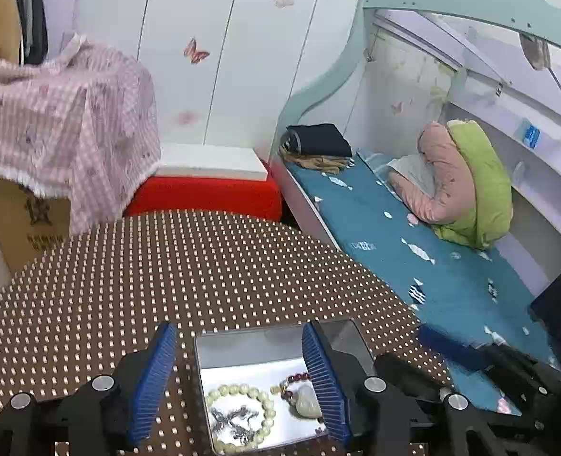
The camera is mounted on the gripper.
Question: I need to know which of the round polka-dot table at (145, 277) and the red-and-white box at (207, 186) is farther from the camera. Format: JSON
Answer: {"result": "red-and-white box"}

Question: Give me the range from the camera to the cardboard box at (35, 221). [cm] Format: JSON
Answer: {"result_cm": 72.5}

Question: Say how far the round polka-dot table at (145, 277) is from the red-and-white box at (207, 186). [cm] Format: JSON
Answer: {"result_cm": 102.0}

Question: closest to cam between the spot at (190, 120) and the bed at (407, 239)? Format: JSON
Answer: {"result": "bed at (407, 239)"}

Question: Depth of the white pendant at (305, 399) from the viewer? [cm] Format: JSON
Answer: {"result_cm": 23.2}

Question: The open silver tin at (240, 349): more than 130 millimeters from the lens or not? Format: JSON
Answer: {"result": true}

